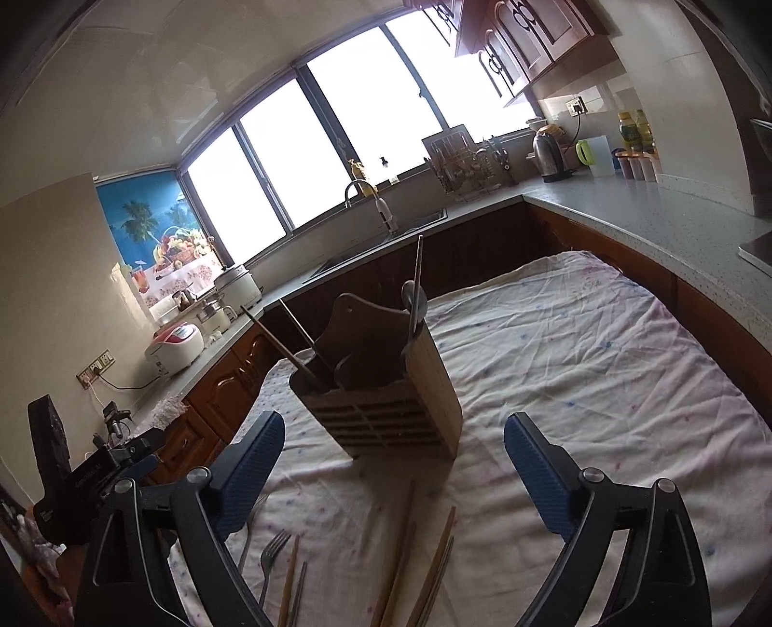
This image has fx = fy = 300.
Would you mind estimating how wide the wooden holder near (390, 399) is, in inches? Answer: Best guess: 7.5 inches.
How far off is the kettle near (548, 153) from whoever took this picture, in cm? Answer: About 98.7 centimetres from the camera.
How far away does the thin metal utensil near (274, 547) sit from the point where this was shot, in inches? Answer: I'd say 10.3 inches.
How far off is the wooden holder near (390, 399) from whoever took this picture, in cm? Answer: It's roughly 26.4 centimetres from the lens.
